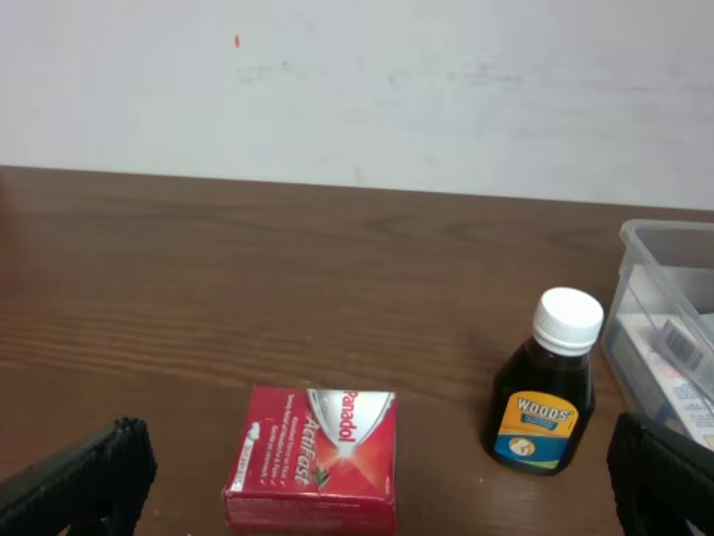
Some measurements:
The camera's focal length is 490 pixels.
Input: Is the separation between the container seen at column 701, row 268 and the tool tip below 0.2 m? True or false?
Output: false
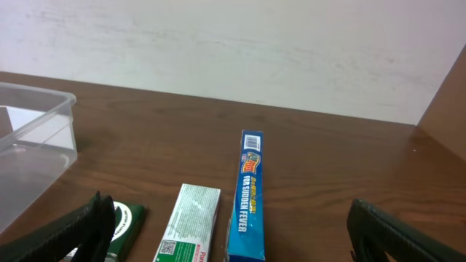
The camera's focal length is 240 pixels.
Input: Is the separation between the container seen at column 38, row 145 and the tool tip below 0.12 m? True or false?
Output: false
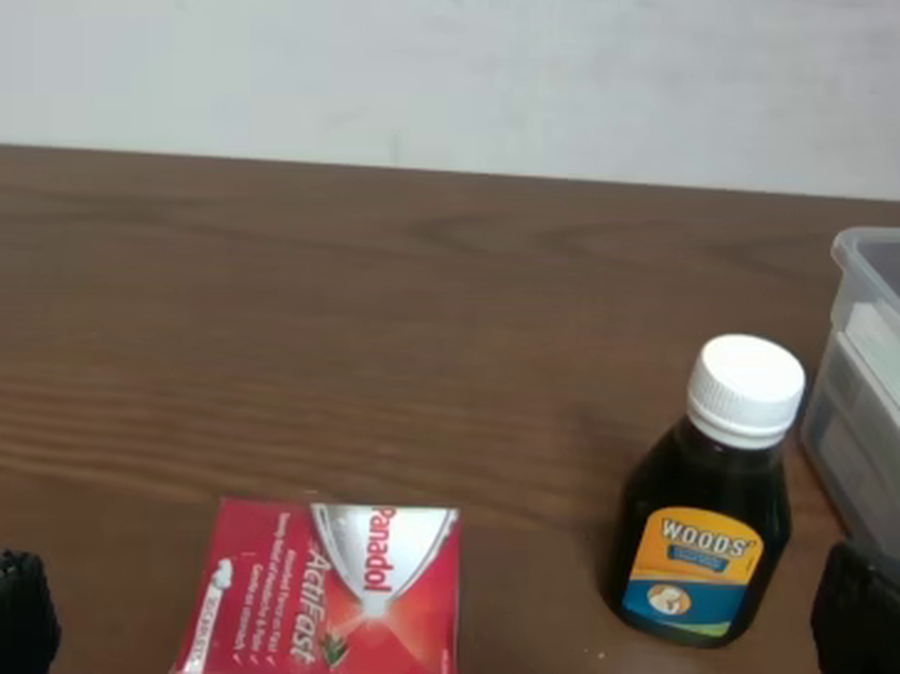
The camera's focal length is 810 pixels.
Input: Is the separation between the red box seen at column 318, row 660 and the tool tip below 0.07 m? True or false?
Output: false
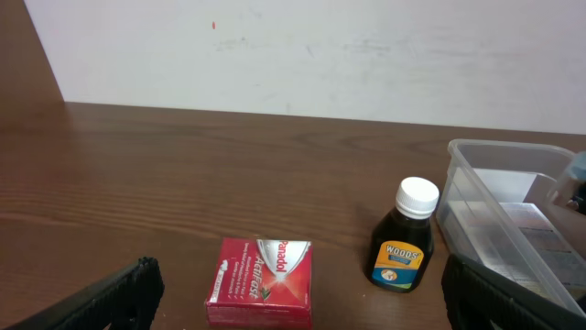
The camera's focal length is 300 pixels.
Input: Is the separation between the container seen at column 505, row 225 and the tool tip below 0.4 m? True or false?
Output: true
